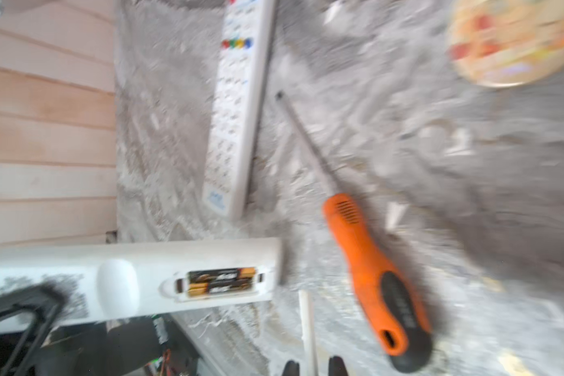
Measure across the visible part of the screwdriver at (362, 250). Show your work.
Real span ≈ 19.9 cm
Opposite edges: (278, 91), (423, 365)
Apparent span = √((423 − 278)² + (365 − 91)²) = 310 px
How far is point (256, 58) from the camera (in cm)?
21.1
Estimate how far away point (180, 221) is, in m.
0.353
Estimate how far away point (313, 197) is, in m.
0.204
